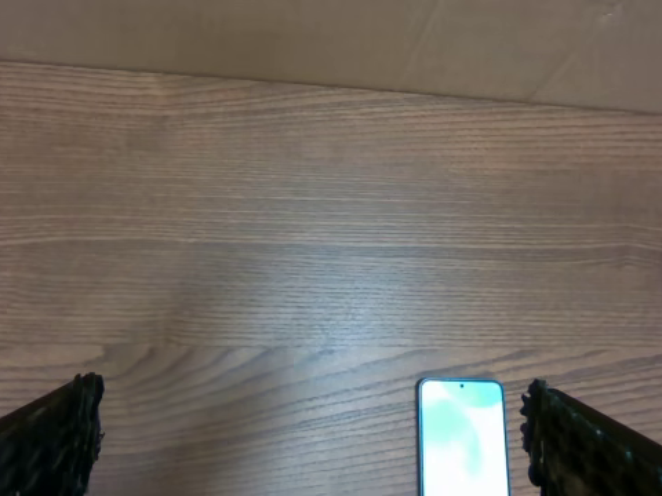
Quick one: fingertip distance to the phone at pixel (461, 404)? (Unit: mm)
324 millimetres.
